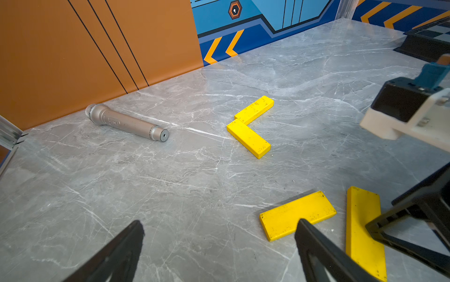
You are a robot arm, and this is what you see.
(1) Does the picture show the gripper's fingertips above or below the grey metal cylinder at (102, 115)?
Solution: In the picture, the gripper's fingertips are below the grey metal cylinder at (102, 115).
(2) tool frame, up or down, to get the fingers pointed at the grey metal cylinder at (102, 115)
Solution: It's down.
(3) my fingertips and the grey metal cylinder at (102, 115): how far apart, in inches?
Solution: Around 15.7 in, I'd say.
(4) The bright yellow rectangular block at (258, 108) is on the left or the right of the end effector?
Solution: right
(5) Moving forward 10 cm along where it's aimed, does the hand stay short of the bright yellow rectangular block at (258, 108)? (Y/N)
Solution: Y
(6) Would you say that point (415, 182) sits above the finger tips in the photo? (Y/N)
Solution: Y.
